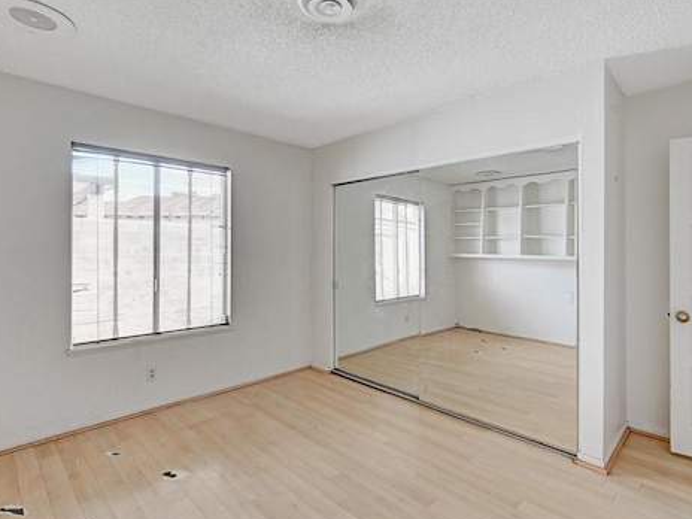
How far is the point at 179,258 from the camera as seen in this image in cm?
367

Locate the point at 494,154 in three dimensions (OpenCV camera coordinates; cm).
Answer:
(114, -80, 289)

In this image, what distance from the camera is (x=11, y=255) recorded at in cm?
285

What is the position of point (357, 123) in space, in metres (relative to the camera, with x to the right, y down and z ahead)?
(0.12, -1.30, 3.68)

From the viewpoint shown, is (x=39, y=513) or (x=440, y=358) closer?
(x=39, y=513)

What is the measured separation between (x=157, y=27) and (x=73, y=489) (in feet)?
8.58

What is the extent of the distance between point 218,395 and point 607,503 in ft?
10.1

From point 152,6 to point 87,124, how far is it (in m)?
1.58

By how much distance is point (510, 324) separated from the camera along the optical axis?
3457mm

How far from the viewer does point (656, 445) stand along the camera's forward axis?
2681 millimetres

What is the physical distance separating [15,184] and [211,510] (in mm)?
2492

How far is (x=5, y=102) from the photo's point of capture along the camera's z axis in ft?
9.13

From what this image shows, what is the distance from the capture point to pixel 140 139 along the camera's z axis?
3.35 m

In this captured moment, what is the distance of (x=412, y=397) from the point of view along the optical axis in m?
3.65

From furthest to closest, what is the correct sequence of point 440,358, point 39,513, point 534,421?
point 440,358, point 534,421, point 39,513

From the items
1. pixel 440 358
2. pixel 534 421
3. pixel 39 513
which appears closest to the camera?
pixel 39 513

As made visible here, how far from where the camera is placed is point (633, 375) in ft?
9.48

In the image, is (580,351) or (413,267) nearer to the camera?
(580,351)

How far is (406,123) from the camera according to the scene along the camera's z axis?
140 inches

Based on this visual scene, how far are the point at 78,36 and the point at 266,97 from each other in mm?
1203

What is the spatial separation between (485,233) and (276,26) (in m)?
2.41

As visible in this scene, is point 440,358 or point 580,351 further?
point 440,358

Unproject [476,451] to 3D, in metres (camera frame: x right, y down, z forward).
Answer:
(0.89, 1.29, 2.69)
